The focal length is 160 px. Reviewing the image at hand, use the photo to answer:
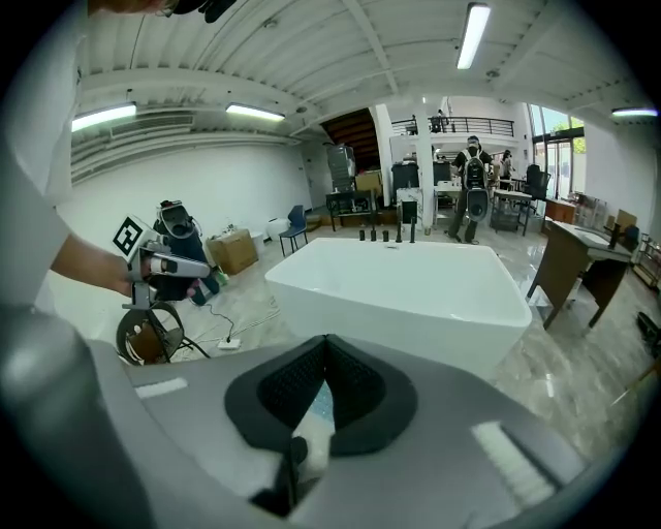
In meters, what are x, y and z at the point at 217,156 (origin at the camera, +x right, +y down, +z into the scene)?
(-2.421, -2.291, 2.615)

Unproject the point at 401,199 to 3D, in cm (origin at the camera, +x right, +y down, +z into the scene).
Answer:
(134.7, -113.0, 262.2)

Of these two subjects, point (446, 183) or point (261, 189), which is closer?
point (446, 183)

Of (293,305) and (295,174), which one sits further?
(295,174)

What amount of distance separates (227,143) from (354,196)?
10.069 ft

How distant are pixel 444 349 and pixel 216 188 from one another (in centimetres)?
416.1

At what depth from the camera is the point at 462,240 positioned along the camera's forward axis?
207.0 cm

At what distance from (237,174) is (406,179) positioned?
3847 mm

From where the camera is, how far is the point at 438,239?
230.3 centimetres

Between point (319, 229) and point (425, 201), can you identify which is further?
point (319, 229)

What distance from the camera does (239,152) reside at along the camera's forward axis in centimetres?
301.0

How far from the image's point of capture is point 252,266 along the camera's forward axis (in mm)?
2813

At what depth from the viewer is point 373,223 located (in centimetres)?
317.8

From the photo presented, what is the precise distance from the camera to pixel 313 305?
0.879 m

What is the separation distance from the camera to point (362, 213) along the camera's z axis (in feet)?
11.039

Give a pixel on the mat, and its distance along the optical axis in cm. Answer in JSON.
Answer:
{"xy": [322, 402], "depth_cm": 75.1}

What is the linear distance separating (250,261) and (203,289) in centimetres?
99.1

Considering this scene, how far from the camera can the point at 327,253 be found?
147.8 cm
